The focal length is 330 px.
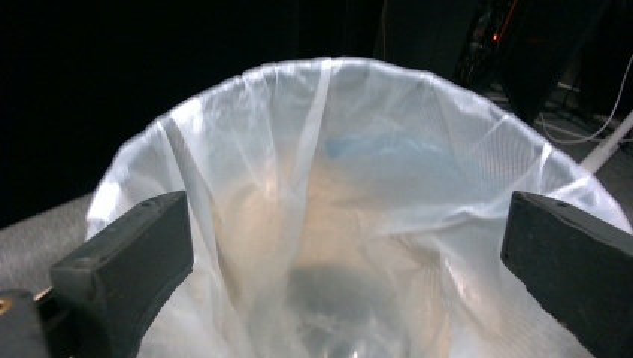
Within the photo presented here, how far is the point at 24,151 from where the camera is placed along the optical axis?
998 mm

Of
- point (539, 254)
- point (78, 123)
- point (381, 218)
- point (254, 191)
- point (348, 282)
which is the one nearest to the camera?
point (539, 254)

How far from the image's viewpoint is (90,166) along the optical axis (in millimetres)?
1154

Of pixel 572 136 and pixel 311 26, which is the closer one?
pixel 311 26

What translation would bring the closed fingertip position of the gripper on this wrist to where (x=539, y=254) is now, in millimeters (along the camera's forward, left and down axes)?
(-33, -46, 12)

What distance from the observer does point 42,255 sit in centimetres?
110.3

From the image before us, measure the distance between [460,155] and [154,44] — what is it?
109.3cm

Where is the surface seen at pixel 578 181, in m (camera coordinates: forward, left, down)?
(0.158, -0.129, 0.001)

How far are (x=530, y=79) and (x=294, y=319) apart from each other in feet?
5.207

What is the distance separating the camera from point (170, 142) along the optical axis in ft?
0.603

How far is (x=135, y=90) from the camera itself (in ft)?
3.543

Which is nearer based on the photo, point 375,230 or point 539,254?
point 539,254

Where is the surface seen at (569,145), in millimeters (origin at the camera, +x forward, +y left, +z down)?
(1529, -1204, -158)

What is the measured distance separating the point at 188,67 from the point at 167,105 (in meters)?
0.159

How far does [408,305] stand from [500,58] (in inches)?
72.03

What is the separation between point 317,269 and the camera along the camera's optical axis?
0.347 meters

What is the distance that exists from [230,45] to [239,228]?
3.616ft

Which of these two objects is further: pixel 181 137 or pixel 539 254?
pixel 181 137

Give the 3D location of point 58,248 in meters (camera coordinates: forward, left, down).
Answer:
(1.125, 0.899, 0.244)

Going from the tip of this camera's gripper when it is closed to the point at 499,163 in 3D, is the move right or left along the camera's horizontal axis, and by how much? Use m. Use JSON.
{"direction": "right", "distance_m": 0.105}

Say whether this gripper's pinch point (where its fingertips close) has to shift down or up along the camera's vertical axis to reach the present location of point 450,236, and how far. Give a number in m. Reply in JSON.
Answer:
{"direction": "down", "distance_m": 0.036}

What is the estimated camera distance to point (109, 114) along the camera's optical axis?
3.545 feet

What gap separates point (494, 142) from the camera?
0.200m

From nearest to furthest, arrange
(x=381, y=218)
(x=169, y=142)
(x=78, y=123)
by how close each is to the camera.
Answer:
(x=169, y=142), (x=381, y=218), (x=78, y=123)

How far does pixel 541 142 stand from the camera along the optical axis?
0.179m

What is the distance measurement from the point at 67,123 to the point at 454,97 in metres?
1.199

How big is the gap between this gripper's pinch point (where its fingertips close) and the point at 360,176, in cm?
18.3
